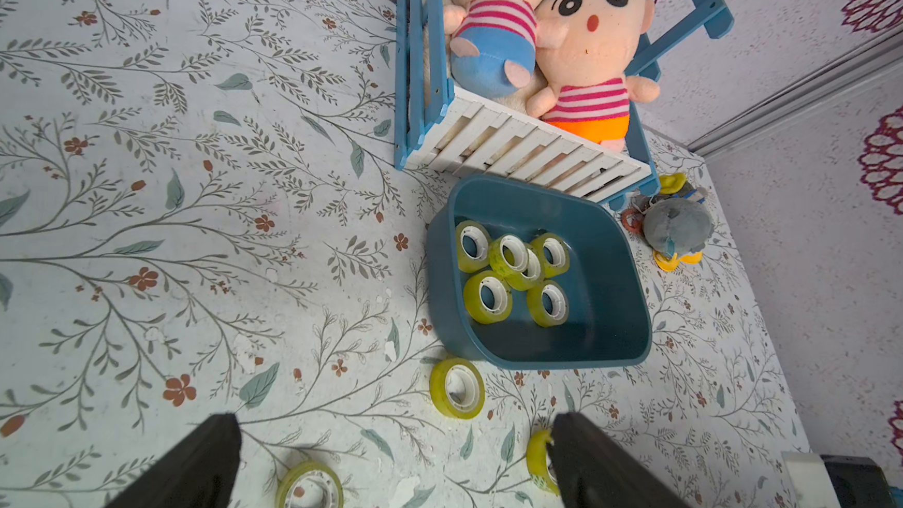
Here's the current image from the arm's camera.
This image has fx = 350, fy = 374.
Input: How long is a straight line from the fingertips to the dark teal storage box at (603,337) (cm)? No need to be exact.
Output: 39
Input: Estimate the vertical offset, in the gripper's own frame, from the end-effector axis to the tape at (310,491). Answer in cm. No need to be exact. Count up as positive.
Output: -17
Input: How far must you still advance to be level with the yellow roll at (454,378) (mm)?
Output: 168
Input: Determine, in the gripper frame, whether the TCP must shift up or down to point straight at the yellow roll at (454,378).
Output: down
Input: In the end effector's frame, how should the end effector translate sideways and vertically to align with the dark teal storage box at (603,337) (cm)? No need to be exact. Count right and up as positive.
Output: [23, -19]
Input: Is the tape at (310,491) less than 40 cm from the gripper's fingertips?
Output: yep
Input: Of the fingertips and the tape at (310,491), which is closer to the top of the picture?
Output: the fingertips
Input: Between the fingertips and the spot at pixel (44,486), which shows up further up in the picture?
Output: the fingertips
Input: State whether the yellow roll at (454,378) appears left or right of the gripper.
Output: right
